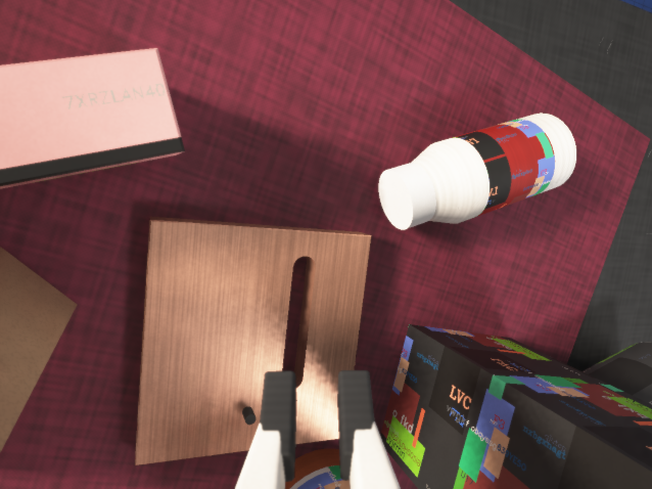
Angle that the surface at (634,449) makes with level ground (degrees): 90
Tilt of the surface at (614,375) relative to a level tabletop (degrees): 88
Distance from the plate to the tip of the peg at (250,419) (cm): 0.7
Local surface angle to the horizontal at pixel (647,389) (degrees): 66
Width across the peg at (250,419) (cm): 0.5
